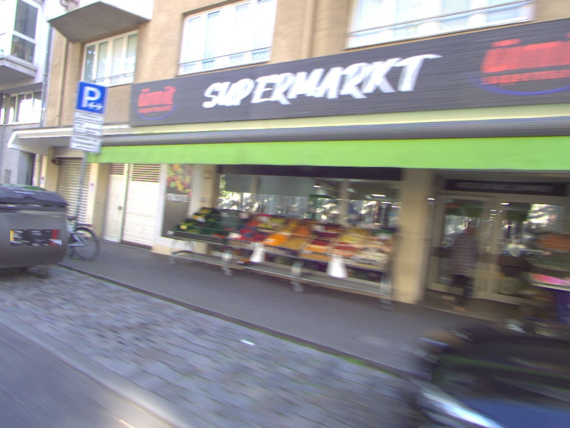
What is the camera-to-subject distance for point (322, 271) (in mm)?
7453

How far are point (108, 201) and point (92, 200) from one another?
0.48 meters

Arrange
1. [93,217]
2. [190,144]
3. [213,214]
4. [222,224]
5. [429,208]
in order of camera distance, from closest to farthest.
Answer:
[190,144] → [429,208] → [222,224] → [213,214] → [93,217]

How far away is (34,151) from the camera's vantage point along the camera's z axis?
1259cm

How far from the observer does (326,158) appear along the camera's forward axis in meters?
4.89

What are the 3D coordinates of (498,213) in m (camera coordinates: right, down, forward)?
(4.43, -0.01, 7.50)

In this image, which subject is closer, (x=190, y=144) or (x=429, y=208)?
(x=190, y=144)

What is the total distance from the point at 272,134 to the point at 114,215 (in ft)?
26.9

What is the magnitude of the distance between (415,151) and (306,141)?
1484mm

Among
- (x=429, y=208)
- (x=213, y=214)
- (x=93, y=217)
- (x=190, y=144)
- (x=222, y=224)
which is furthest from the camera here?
(x=93, y=217)

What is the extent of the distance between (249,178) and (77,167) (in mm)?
7154

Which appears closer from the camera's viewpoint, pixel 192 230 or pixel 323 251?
pixel 323 251

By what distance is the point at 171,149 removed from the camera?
21.0 ft

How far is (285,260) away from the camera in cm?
789

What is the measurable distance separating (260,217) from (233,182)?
1.92 meters

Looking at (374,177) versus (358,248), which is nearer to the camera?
(358,248)

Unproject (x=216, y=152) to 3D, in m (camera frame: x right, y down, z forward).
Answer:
(-1.15, -0.98, 5.85)

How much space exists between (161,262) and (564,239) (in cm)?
806

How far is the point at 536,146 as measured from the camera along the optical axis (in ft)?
12.3

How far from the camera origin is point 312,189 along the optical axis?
13.9m

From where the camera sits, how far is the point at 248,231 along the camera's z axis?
7.60 m

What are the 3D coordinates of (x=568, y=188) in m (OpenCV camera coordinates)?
(5.43, -0.47, 6.98)

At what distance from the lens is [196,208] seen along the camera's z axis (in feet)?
30.0
